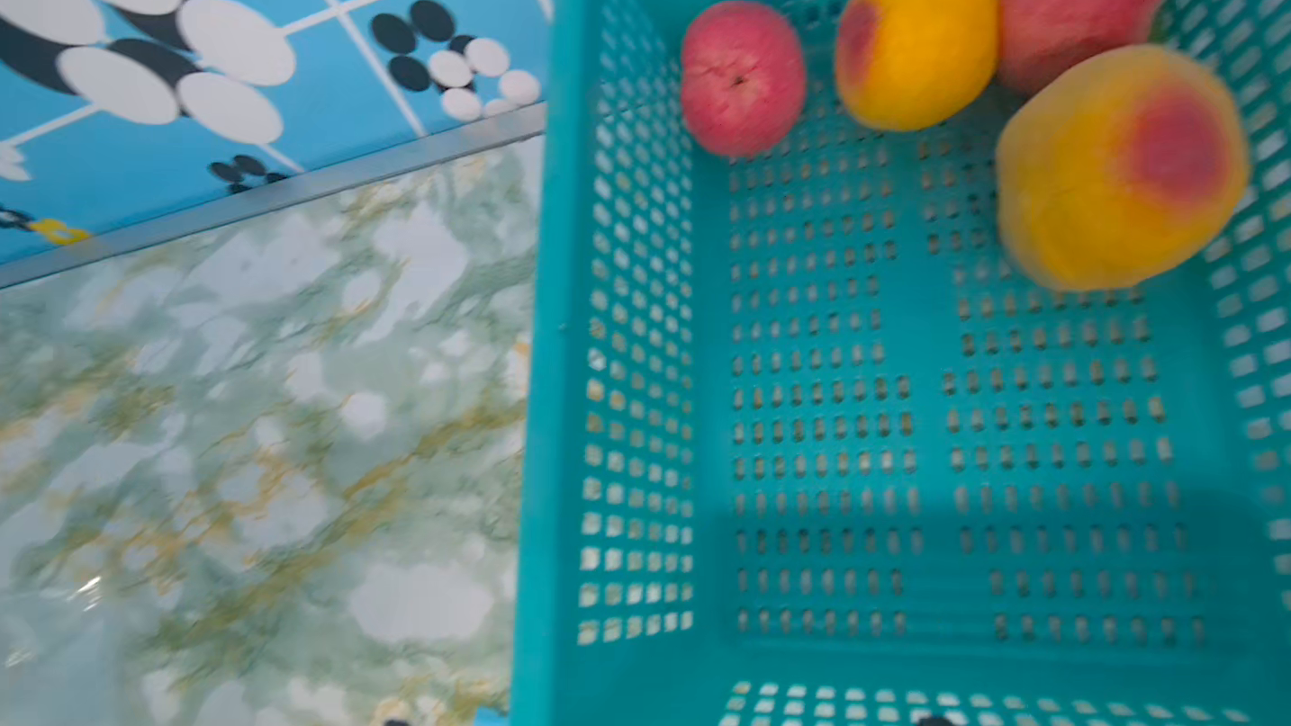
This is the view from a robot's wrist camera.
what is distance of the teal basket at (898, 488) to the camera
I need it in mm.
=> about 251 mm
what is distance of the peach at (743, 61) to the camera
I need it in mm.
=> about 258 mm
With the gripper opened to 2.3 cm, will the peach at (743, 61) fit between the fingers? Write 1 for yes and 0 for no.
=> 0
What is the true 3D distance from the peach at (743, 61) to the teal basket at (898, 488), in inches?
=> about 7.1 in
